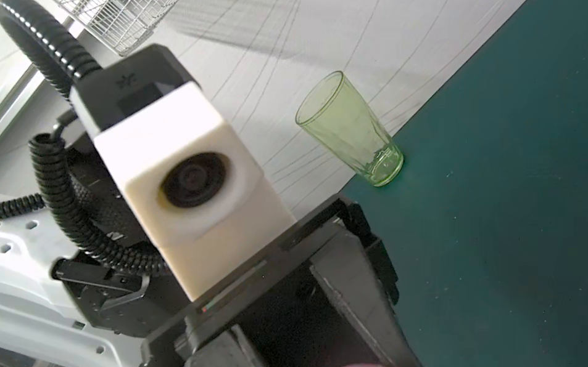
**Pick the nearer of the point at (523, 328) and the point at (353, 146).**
The point at (523, 328) is closer to the camera.

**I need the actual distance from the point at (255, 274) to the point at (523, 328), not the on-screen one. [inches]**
9 inches

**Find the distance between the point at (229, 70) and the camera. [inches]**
The camera is 25 inches from the point at (229, 70).

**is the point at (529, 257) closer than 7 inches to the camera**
No

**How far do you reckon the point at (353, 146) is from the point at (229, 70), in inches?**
Approximately 9 inches.

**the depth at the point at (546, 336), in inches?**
Depth: 11 inches.

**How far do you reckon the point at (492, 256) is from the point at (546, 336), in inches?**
My estimate is 3 inches.

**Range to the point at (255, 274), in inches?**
Around 6 inches.

